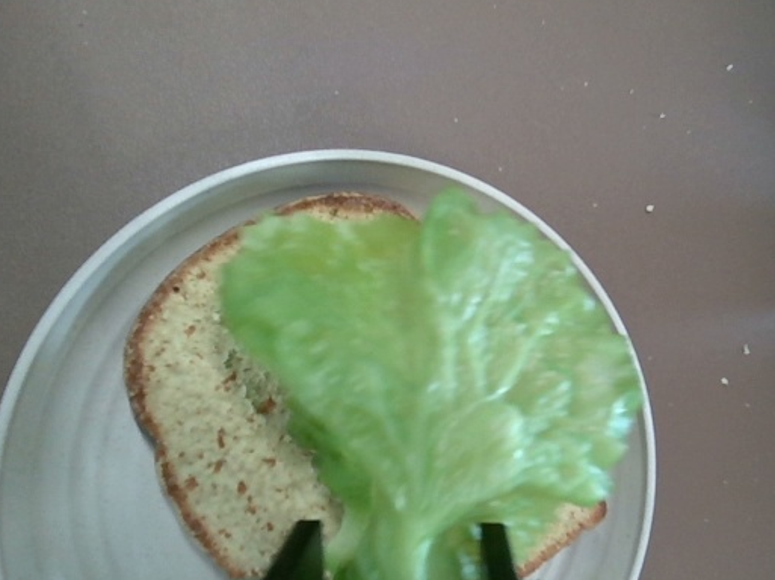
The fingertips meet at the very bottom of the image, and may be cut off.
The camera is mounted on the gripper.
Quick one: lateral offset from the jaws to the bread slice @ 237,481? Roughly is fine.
Left by 5 centimetres.
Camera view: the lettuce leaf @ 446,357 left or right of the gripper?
Right.
